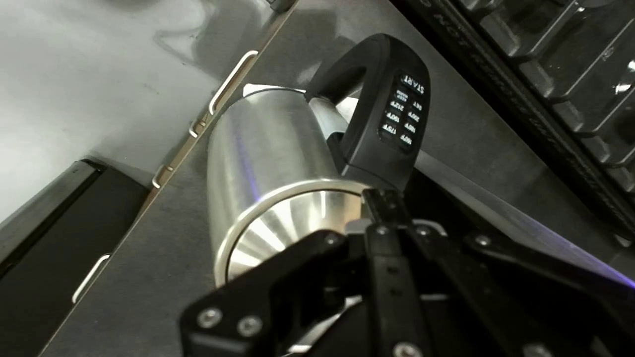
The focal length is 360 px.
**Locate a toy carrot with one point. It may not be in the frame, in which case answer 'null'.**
null

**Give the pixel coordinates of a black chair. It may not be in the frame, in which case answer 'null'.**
null

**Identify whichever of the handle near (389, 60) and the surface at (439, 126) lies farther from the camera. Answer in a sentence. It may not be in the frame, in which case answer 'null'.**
Out of the handle near (389, 60) and the surface at (439, 126), the one further from the camera is the surface at (439, 126).

